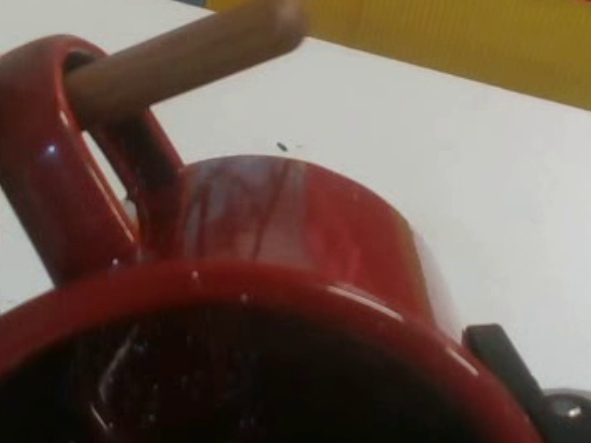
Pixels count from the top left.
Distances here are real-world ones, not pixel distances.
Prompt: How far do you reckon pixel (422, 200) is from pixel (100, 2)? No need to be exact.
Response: About 10 in.

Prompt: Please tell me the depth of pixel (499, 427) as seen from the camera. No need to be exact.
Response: About 4 in.

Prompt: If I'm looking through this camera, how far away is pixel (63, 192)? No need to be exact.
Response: About 5 in.

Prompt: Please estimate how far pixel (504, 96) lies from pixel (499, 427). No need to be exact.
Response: About 21 in.

